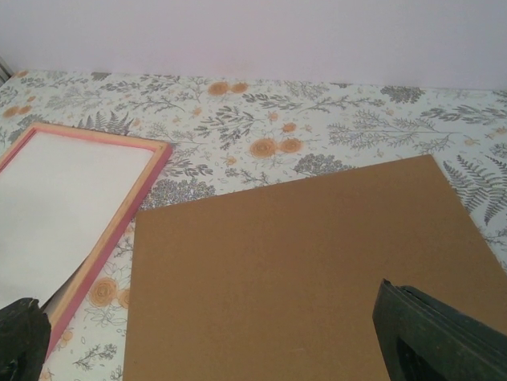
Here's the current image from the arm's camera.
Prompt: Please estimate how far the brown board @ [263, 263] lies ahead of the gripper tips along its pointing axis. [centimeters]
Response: 26.6 centimeters

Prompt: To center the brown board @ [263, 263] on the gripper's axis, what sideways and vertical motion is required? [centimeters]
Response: right 6.1 centimeters, down 17.9 centimeters

